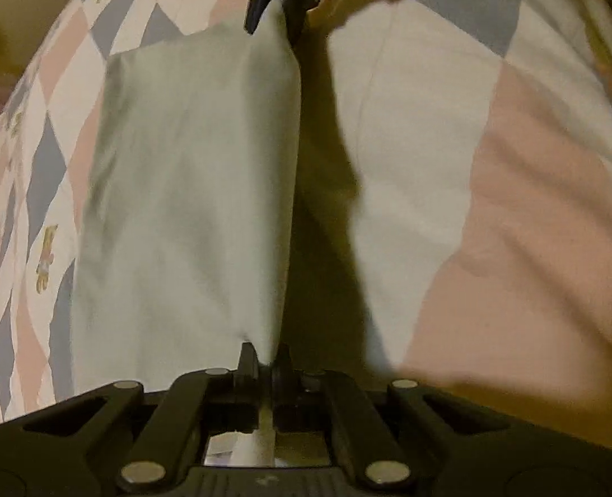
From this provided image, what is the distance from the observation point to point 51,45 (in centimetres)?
57.4

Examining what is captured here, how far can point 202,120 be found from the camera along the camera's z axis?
218 mm

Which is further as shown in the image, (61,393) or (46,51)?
(46,51)

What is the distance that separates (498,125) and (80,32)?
2.105 ft

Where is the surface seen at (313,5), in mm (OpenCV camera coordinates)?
(6, -123, 187)

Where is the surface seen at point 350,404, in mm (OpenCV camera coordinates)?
(10, 34, 86)

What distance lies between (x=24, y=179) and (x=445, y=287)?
0.628 meters

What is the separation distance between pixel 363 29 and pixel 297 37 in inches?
1.44

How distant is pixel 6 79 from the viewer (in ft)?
5.307

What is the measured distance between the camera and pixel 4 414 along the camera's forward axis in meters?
0.460

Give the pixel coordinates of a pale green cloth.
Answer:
[185,186]

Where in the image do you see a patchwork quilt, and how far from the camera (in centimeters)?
(526,186), 13.0 centimeters

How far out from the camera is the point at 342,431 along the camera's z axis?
0.073 metres

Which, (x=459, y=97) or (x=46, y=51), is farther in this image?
(x=46, y=51)

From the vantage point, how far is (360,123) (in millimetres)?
184

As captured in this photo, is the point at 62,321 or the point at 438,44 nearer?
the point at 438,44

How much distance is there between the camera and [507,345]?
123 millimetres

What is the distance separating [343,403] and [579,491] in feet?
0.174

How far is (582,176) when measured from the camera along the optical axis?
4.66 inches
